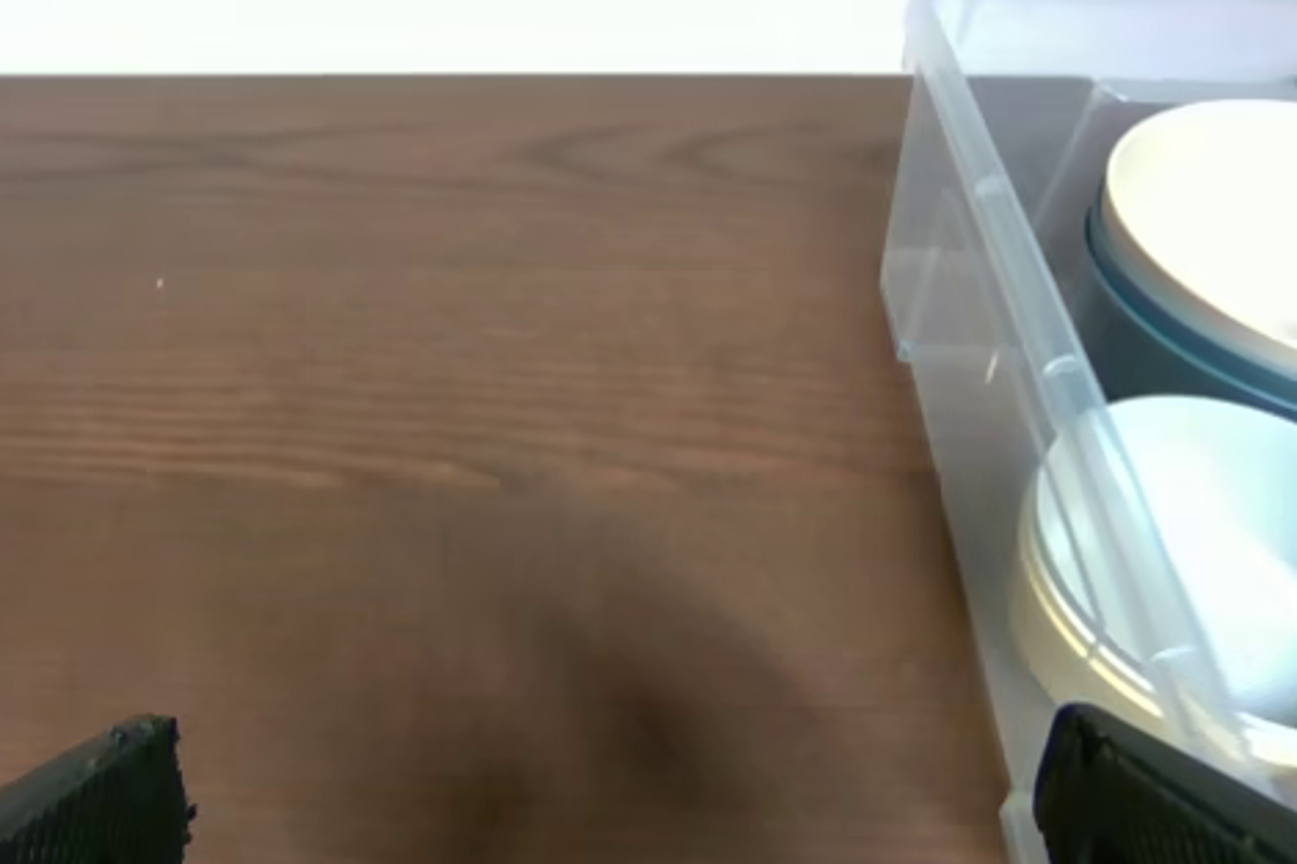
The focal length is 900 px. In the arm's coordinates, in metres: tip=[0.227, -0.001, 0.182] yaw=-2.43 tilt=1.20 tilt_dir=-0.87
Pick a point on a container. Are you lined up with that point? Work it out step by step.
Container: pixel (1044, 62)
Spot straight below the gripper: below the image
Gap right in the image ≈ 0.201 m
Gap up in the image ≈ 0.350 m
Image right, in the arm's axes = (cos(yaw), sin(yaw)) = (cos(-2.43), sin(-2.43)) = (-0.757, -0.653)
Image up, in the arm's axes = (-sin(yaw), cos(yaw)) = (0.653, -0.757)
Move = gap right × image right + gap up × image up = 0.201 × (-0.757, -0.653) + 0.350 × (0.653, -0.757) = (0.076, -0.396) m
New position = tip + move = (0.227, -0.001) + (0.076, -0.396) = (0.303, -0.397) m
Length of the move = √(0.076² + (-0.396)²) = 0.403 m
Lined up (within 0.02 m)? 0.403 ≥ 0.02, so no
